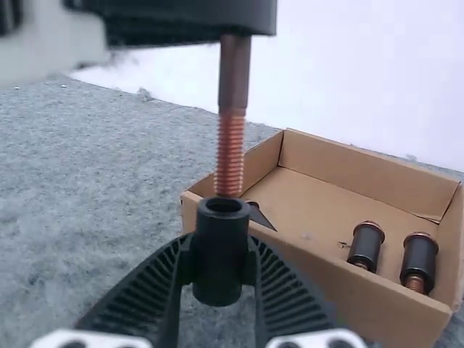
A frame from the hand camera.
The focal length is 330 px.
What is the true length of the copper bolt at pixel [235, 47], not its size in pixels? No need to be exact.
About 5 centimeters.
How far off is the cardboard box at pixel [316, 186] from the copper bolt at pixel [235, 47]? No need to be exact.
About 23 centimeters.
Of the two, the cardboard box and the copper bolt at pixel [235, 47], which is closest to the camera?
The copper bolt.
